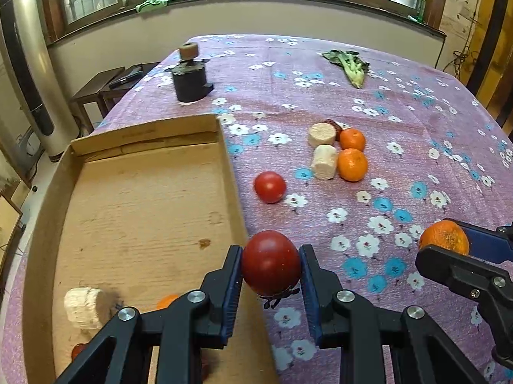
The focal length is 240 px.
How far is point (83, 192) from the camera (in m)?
0.213
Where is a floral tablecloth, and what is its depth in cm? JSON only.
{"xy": [435, 124], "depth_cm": 34.9}
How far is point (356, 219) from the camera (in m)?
0.221
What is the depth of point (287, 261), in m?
0.104
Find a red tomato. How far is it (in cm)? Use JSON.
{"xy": [271, 263], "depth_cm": 10.2}
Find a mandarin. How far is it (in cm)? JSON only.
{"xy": [445, 238], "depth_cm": 9.8}
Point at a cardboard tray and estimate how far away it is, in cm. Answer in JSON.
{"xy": [214, 171], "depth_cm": 25.1}
